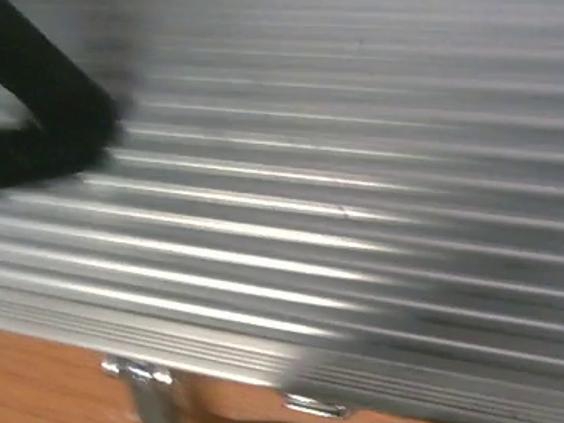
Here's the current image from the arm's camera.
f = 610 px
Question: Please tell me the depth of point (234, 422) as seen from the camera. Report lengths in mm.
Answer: about 164 millimetres

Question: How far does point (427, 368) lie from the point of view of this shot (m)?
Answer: about 0.092 metres

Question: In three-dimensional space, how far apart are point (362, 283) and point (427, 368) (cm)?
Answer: about 1.7 centimetres

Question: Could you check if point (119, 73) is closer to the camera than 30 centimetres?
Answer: yep

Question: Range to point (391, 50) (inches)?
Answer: about 3.9 inches

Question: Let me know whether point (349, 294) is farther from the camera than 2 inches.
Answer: yep

